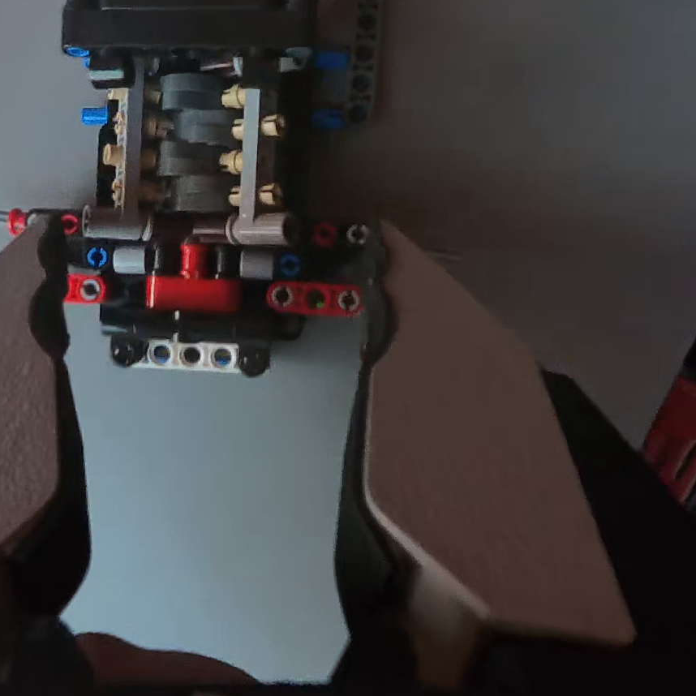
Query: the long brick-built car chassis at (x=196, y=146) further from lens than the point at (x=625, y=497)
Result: yes
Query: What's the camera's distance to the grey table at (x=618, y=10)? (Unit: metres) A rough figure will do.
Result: That's 0.18m.
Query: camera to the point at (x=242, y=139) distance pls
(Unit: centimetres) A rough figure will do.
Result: Estimated at 14cm.
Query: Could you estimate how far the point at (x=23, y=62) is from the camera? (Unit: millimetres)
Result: It's 169mm away.
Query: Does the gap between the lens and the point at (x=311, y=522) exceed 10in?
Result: no
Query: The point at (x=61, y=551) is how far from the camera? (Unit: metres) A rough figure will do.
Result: The camera is 0.07m from the point at (x=61, y=551).
